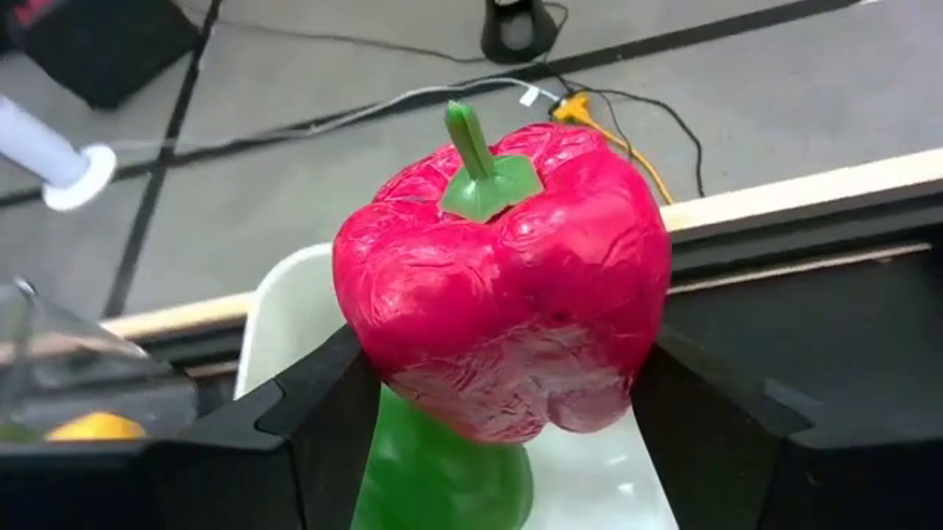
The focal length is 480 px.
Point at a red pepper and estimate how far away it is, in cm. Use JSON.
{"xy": [503, 293], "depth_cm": 7.8}
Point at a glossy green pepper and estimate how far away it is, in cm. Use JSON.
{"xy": [447, 483], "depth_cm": 14.0}
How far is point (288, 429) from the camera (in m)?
0.060
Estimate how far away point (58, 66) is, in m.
1.755
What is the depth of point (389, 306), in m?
0.081
